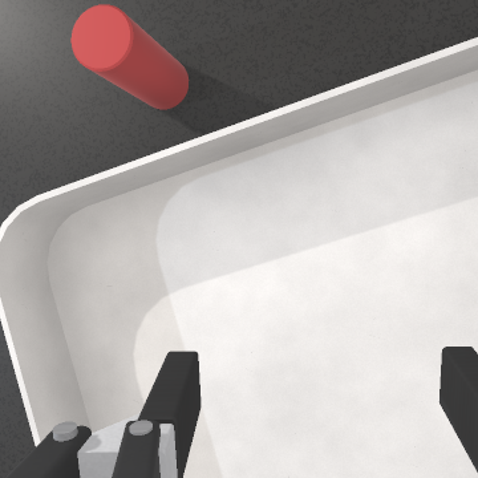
Prompt: Along the approach direction, how far is the tray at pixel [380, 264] past the fingertips (inches)?
Response: 5.7 inches

Prompt: How far in front of the tool tip does the cylinder sit along the gripper's axis, ignoring sideways offset (inches)?
Response: 4.7 inches

Prompt: Could you estimate how far point [15, 310] is from the fingertips of the gripper (inches)?
Response: 8.1 inches

